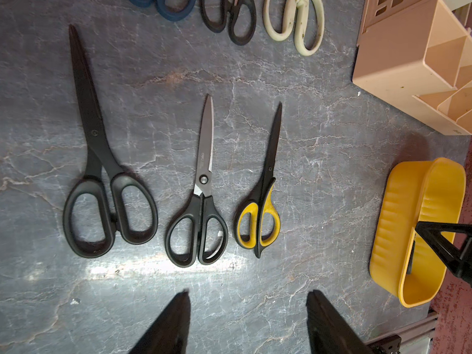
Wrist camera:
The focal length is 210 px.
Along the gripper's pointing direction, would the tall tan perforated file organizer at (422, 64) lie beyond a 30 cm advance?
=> Nope
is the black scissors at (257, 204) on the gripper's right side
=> Yep
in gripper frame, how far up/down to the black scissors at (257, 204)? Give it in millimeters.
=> 47 down
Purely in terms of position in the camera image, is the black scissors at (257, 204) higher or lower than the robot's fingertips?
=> Higher
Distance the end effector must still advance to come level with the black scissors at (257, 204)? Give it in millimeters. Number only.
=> 151
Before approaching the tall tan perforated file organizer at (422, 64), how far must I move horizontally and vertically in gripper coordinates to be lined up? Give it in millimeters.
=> 191 to the right, 94 up
